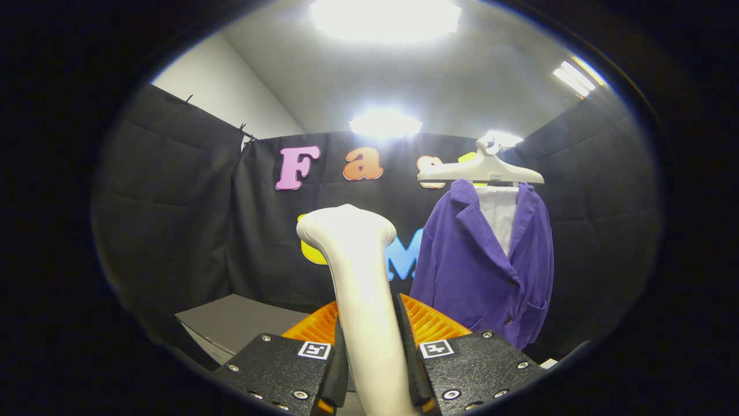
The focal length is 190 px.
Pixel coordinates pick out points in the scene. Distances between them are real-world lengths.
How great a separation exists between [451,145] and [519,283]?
102.6 cm

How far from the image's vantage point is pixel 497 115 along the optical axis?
77.98 inches

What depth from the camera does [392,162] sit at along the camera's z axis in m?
1.005

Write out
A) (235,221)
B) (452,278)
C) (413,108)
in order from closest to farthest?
(452,278)
(235,221)
(413,108)

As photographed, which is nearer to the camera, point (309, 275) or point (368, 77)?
point (309, 275)

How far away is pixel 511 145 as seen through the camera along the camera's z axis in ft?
3.240

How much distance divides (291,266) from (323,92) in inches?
88.17

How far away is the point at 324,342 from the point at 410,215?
88.5cm

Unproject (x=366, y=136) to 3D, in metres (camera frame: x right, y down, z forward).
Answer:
(-0.049, -0.556, 1.061)

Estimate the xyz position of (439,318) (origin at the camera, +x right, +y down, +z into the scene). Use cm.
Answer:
(3.9, 7.1, 9.4)

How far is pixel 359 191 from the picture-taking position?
98.3 centimetres

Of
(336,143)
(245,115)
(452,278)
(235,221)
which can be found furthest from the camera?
(245,115)

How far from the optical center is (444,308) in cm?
32.9

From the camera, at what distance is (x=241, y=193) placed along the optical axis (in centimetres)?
87.0

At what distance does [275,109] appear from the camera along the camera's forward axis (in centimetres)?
171.1

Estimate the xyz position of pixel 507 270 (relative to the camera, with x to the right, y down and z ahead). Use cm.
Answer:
(27.7, 13.0, 30.9)

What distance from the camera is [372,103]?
209.4 centimetres

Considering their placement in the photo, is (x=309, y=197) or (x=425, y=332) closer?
(x=425, y=332)

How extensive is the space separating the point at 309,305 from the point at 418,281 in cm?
71.6

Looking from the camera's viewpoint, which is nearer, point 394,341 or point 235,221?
point 394,341

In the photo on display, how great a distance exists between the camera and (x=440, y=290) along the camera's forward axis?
1.121ft

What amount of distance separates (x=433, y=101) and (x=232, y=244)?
270.1cm

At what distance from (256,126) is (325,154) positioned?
3.604 feet
